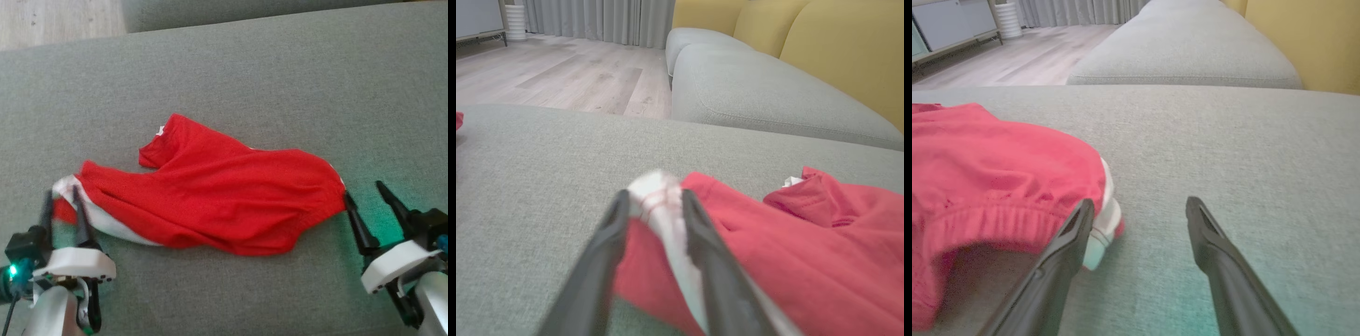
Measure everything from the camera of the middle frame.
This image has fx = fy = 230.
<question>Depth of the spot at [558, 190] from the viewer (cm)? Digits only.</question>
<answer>17.5</answer>
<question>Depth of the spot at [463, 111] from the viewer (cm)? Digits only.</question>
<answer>28.2</answer>
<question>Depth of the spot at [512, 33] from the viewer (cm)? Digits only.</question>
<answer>234.7</answer>
